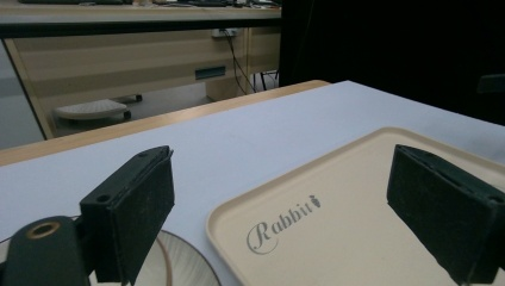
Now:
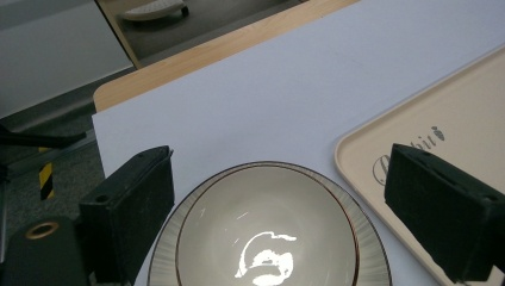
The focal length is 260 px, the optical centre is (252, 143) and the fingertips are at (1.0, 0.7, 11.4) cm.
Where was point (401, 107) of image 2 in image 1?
[282, 178]
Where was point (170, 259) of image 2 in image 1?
out of view
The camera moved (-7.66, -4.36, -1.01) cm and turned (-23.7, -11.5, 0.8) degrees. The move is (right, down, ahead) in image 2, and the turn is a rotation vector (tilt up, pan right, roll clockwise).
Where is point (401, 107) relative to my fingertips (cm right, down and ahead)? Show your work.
Same point in image 1: (282, 178)
Lens distortion: small
Corrected for the turn = (282, 178) rotated by (23.7, 11.5, -0.8) degrees = (339, 66)
Disparity in x = 339 - 401 = -62 px
Pixels from centre = 339 - 252 = 87 px
Depth = (focal length * move right - pixels from centre * move ahead) / disparity = (260 * (-7.66) - 87 * (-1.01)) / (-62) = (-1991.6 - (-87.87)) / (-62) = -1903.73 / (-62) = 30.7 cm
Right of the camera ≈ 17.9 cm
Down from the camera ≈ -4.2 cm
Offset = (right, down, depth) - fingertips = (17.9, -4.2, 30.7) - (1.0, 0.7, 11.4) = (16.9, -4.9, 19.3) cm
Between the fingers? no
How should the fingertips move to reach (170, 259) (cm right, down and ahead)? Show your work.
Same point in image 1: out of view, so can't triangulate
Depth by eye ≈ 20.7 cm
Right of the camera = (x - centre x) * depth / focal length = (170 - 252) * 20.7 / 260 = -6.5 cm
Down from the camera = (y - centre y) * depth / focal length = (259 - 143) * 20.7 / 260 = 9.2 cm
Offset = (right, down, depth) - fingertips = (-6.5, 9.2, 20.7) - (1.0, 0.7, 11.4) = (-7.5, 8.5, 9.3) cm
Between the fingers? no
